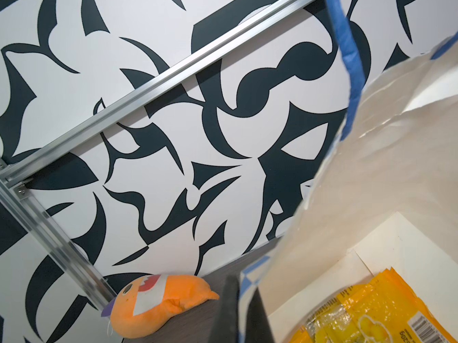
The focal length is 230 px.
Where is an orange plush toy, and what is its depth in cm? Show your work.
Pixel: (157, 296)
Opposite edges: (145, 276), (167, 319)
Size in the image = √((167 - 145)² + (319 - 276)²) = 48 px
True size ≈ 9.3 cm
Distance from the camera = focal length × true size / size in the image = 230 × 9.3 / 48 = 44.6 cm
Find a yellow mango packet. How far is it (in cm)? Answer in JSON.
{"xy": [374, 329], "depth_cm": 24.8}
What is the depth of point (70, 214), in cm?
52.1
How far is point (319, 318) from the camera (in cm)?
26.6
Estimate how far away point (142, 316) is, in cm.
43.3
